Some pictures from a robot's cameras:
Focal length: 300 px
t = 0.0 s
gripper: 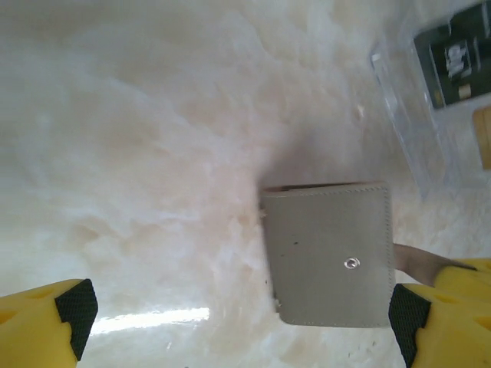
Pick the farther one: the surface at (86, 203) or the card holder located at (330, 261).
card holder located at (330, 261)
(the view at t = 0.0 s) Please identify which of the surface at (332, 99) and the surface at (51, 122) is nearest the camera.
surface at (51, 122)
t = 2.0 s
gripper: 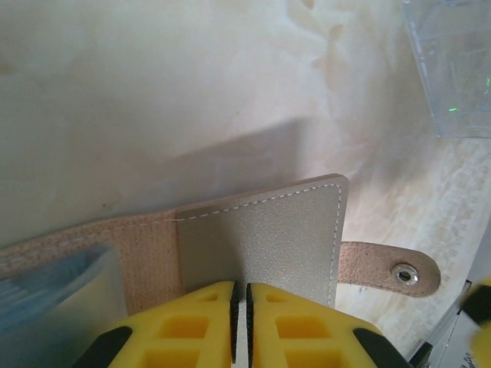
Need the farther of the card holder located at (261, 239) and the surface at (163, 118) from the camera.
card holder located at (261, 239)
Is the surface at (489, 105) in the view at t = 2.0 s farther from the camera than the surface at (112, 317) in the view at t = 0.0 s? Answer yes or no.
yes
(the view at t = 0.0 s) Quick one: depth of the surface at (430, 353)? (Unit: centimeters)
7.5
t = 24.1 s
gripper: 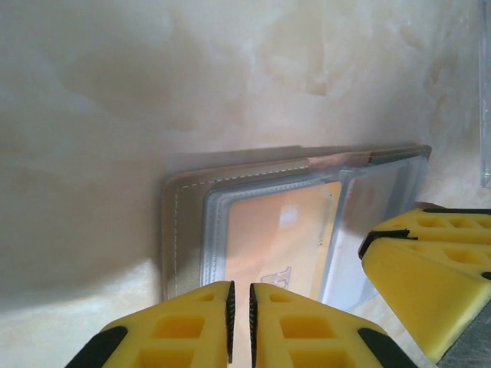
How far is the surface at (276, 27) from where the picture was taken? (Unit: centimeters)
9.3
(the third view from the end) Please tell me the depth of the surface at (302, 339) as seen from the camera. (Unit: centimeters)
25.7
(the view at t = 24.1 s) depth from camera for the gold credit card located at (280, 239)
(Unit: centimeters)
12.3
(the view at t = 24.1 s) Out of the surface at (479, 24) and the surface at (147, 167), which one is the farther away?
surface at (479, 24)
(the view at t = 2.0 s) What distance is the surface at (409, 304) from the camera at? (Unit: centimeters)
31.1
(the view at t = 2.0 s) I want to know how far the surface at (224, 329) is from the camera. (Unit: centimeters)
6.4
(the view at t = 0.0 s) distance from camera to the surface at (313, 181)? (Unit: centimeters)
24.0
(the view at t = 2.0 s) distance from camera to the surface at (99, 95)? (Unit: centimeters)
6.5
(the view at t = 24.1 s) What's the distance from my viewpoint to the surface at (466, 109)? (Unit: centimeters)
19.2
